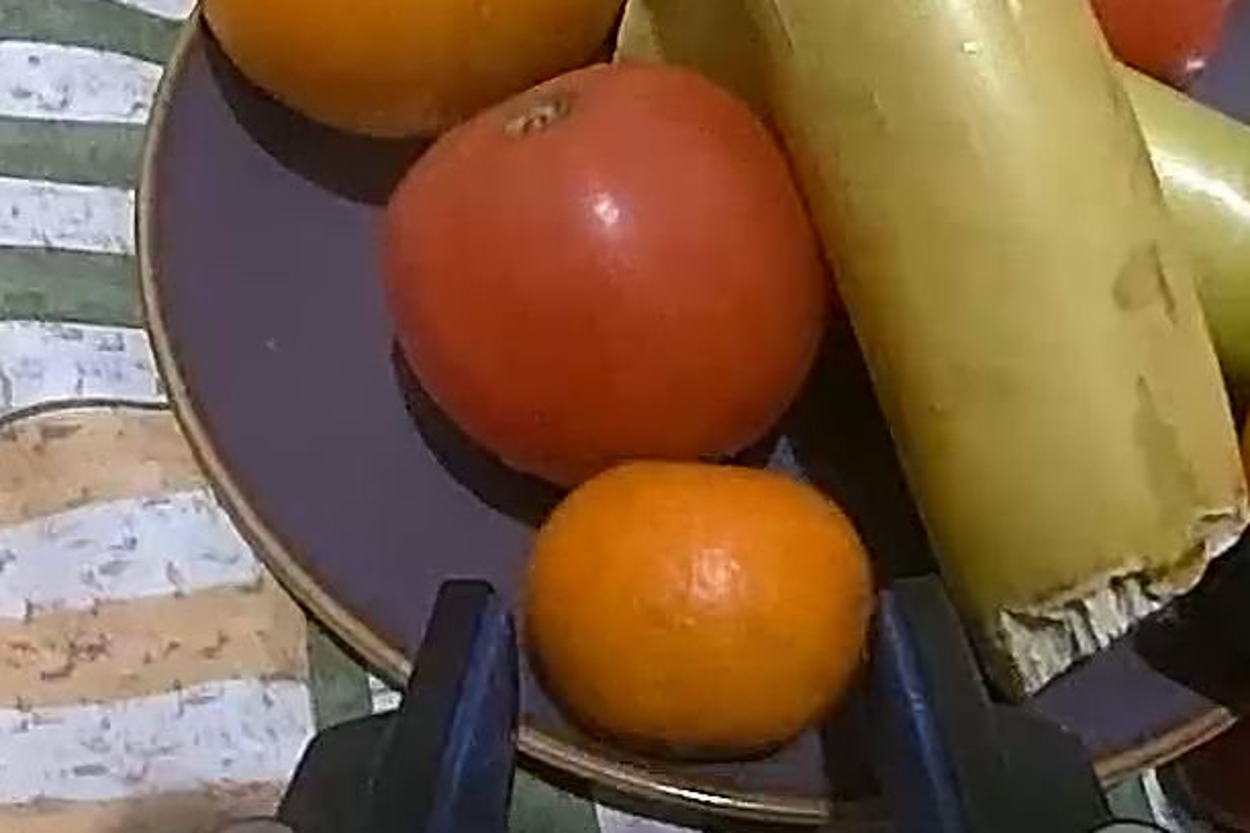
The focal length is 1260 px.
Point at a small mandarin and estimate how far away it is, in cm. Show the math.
Location: (699, 556)
Edges: (678, 759), (715, 463)
Size in pixels = sqrt((715 - 678)**2 + (759 - 463)**2) = 298 px
Real size ~ 3.0 cm
Distance = focal length * real size / size in pixels = 1260 * 3.0 / 298 = 12.7 cm
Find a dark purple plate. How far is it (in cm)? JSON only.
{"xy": [270, 286], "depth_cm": 15.6}
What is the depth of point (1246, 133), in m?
0.154
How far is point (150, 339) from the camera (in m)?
0.146
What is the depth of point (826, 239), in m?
0.134
